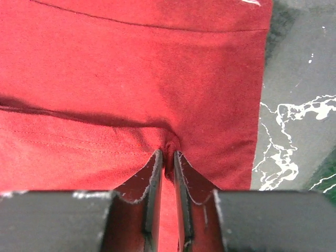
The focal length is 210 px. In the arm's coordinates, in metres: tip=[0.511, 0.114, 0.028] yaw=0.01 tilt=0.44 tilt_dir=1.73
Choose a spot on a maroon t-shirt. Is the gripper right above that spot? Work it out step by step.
Maroon t-shirt: at (131, 63)
Where the gripper would land: (168, 150)
Error right in the image: about -0.024 m
Error up in the image: about 0.062 m
Image right, in the arm's axes = (cos(yaw), sin(yaw)) = (cos(0.01), sin(0.01)) = (1.000, 0.010)
Image up, in the arm's axes = (-sin(yaw), cos(yaw)) = (-0.010, 1.000)
Move = error right * image right + error up * image up = -0.024 * (1.000, 0.010) + 0.062 * (-0.010, 1.000) = (-0.025, 0.062) m
Target = tip + move = (0.511, 0.114) + (-0.025, 0.062) = (0.486, 0.176) m
Length of the move = sqrt((-0.025)^2 + 0.062^2) = 0.067 m
Lined up (within 0.02 m)? 0.067 >= 0.02, so no
